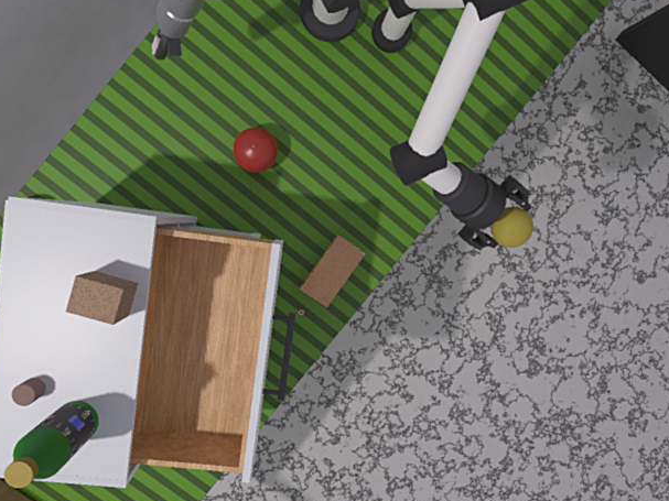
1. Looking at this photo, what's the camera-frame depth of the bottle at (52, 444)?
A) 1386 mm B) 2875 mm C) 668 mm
C
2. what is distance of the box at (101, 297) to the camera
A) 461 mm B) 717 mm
B
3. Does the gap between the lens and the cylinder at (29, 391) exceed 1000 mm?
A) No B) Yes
A
